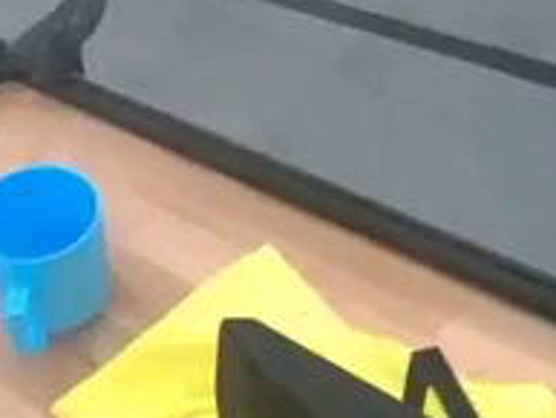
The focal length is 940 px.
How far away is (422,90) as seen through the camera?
2308mm

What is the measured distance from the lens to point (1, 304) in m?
0.652

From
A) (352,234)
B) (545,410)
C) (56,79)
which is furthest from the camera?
(56,79)

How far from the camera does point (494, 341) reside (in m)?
0.650

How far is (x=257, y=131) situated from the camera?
2230 mm

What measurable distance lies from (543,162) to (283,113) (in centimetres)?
54.9

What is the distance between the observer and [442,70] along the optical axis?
2358 millimetres

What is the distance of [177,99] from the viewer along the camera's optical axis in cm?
232.1

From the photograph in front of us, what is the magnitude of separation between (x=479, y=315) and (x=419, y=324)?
0.127ft

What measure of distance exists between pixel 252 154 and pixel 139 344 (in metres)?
0.216

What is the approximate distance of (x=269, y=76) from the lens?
2.374 m

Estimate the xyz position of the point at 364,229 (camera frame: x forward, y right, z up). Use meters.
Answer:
(0.710, 0.057, -0.014)

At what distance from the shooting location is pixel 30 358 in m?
0.627

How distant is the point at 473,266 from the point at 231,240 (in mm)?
162

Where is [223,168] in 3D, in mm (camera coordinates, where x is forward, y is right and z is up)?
(757, -45, 32)

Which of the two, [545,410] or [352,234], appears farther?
[352,234]

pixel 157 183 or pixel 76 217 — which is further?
pixel 157 183

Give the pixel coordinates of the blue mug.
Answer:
(38, 243)
